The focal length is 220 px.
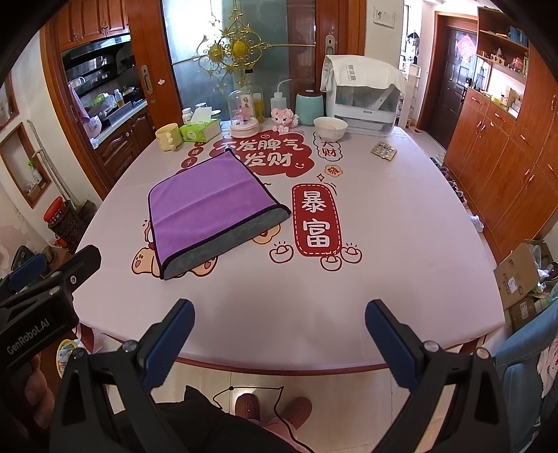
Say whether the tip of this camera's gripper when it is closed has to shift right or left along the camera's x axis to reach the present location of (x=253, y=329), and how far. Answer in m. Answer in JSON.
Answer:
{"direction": "left", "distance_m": 0.044}

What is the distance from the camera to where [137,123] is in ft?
4.573

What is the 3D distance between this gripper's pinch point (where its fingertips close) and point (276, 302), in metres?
0.223

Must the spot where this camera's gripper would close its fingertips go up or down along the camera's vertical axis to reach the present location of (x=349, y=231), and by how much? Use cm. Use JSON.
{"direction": "up", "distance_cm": 5.2}

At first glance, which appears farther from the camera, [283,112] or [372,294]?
[283,112]

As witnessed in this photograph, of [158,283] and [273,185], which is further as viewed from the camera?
[273,185]

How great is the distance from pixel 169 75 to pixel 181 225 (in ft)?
2.437

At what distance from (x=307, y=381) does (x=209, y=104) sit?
4.446 feet

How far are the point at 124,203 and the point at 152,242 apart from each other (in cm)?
23.8

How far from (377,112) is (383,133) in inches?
4.43

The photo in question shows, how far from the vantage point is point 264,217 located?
0.420 meters

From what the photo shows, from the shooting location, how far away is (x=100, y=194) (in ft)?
3.652

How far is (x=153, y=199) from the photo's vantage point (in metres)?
0.506

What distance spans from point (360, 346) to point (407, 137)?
2.758 ft

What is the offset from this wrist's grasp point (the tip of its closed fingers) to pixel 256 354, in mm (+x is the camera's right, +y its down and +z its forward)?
(-37, 139, 163)

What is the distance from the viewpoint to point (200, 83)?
27.52 inches

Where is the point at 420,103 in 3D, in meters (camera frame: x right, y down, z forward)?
(2.132, -2.068, 2.210)

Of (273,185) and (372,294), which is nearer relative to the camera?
(372,294)

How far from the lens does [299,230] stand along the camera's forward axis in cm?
42.9

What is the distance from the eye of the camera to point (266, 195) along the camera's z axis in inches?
19.34

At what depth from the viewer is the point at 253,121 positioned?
2.227 feet

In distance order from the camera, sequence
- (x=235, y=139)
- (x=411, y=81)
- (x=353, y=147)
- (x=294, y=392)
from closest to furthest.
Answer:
(x=353, y=147) → (x=235, y=139) → (x=294, y=392) → (x=411, y=81)

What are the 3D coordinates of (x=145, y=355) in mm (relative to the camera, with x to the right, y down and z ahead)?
(-53, 46, 63)

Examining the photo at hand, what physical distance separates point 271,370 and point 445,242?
46.4cm

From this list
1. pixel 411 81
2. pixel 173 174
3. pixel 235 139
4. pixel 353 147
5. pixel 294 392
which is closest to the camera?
pixel 173 174

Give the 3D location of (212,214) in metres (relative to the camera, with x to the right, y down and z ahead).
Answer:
(-0.151, -0.056, 0.459)

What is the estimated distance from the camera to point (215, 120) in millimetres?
678
